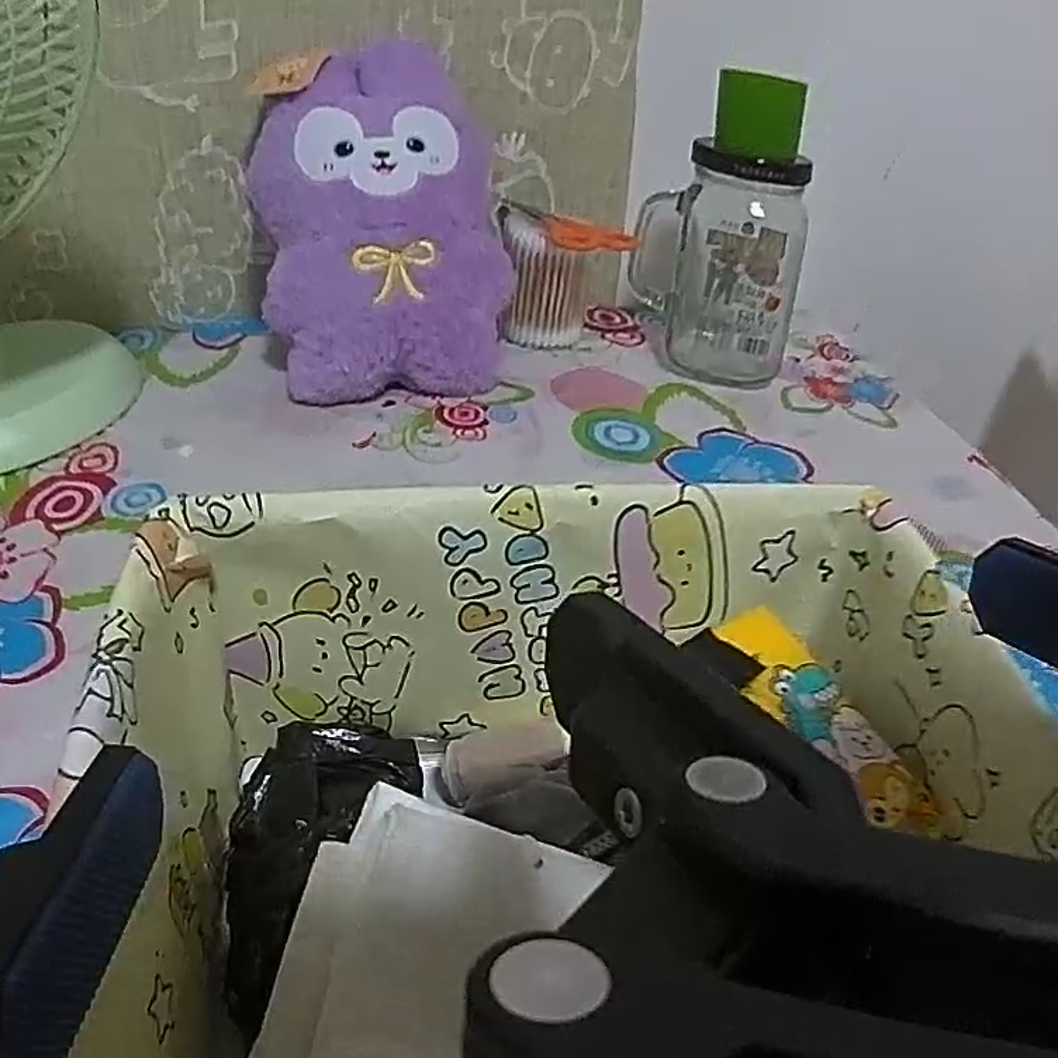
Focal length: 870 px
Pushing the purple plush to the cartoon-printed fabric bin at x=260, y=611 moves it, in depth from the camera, closer
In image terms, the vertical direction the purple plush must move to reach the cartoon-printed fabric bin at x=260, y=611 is down.
